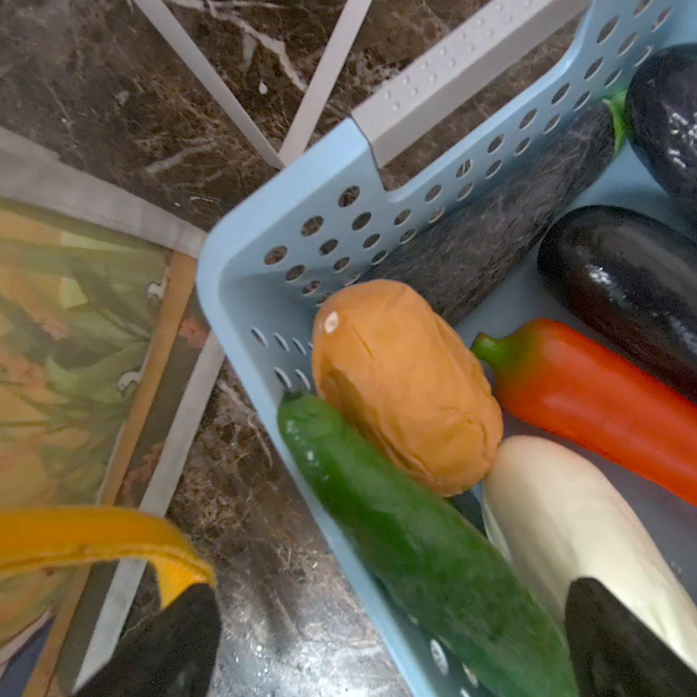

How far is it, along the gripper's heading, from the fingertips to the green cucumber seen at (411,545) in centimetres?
1.0 cm
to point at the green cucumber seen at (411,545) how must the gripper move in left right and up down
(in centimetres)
0.5 cm right / 0.6 cm up
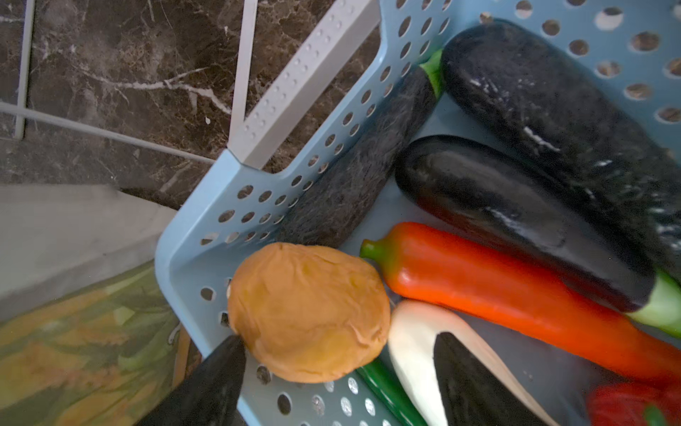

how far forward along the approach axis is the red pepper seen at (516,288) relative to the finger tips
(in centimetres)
3.1 cm
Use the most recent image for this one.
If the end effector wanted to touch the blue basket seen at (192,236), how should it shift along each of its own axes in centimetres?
6.5 cm left / 3.1 cm up / 2.9 cm forward
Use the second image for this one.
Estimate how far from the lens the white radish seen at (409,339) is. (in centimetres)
11.8 cm
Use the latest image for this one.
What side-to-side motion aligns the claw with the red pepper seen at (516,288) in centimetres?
9.2 cm right
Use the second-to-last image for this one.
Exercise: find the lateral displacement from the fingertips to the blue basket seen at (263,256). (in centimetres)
4.0 cm left
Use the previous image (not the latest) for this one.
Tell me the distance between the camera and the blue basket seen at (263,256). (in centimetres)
13.1 cm
